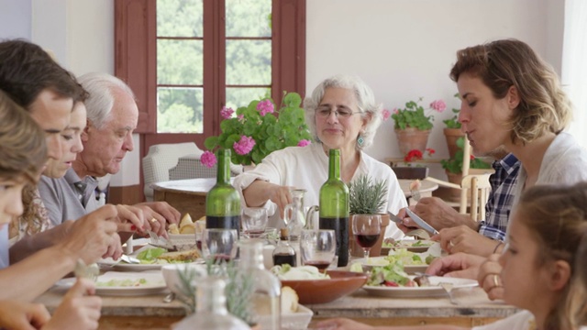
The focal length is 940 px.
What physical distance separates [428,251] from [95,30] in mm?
6234

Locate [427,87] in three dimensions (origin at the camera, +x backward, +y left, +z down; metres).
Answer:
(-8.46, -1.21, -0.70)

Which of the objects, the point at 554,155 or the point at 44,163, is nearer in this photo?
the point at 44,163

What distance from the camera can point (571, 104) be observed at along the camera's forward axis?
3031mm

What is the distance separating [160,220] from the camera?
284 centimetres

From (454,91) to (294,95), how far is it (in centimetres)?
373

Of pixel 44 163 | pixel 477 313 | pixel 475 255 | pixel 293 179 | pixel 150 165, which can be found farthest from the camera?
pixel 150 165

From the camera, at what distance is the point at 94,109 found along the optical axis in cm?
341

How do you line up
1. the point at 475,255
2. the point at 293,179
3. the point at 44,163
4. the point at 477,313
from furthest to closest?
1. the point at 293,179
2. the point at 475,255
3. the point at 477,313
4. the point at 44,163

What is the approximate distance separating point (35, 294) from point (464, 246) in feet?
3.90

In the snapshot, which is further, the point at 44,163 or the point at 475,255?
the point at 475,255

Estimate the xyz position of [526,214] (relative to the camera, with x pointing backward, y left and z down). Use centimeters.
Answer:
(-170, -42, 9)

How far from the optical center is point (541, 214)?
5.50 feet

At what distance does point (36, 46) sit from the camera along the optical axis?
99.7 inches

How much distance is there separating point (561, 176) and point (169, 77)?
6347mm

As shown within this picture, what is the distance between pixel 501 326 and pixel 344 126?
82.7 inches

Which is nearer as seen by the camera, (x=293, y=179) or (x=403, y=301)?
(x=403, y=301)

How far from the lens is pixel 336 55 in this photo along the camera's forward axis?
8555 millimetres

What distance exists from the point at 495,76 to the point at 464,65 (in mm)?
122

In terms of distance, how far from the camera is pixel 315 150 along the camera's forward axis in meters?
4.00

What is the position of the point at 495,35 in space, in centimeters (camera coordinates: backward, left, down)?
(-851, -182, -117)

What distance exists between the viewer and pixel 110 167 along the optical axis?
3.37 meters

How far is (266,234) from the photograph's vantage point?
10.1 ft
